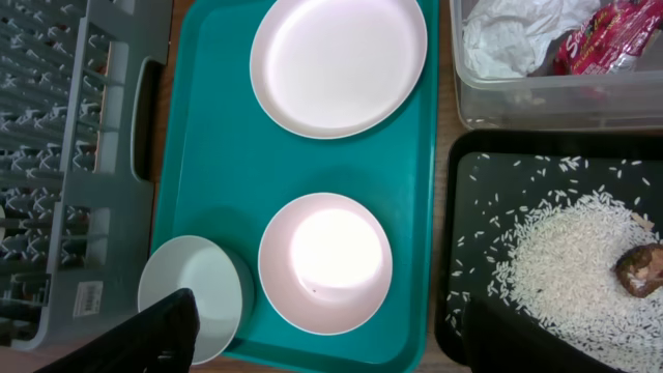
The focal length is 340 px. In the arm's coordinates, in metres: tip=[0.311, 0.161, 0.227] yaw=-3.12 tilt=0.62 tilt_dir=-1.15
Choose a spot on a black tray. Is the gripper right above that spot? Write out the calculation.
Black tray: at (604, 148)
Going straight down, the gripper lands at: (395, 254)
Gap right in the image ≈ 0.172 m
Gap up in the image ≈ 0.089 m
Image right, in the arm's axes = (cos(yaw), sin(yaw)) = (cos(-3.12), sin(-3.12)) = (-1.000, -0.022)
Image up, in the arm's axes = (-sin(yaw), cos(yaw)) = (0.022, -1.000)
Move = gap right × image right + gap up × image up = 0.172 × (-1.000, -0.022) + 0.089 × (0.022, -1.000) = (-0.170, -0.093) m
Goal = tip + move = (0.311, 0.161) + (-0.170, -0.093) = (0.141, 0.068) m
Distance to move = √((-0.170)² + (-0.093)²) = 0.194 m
Lined up (within 0.02 m)? 0.194 ≥ 0.02, so no
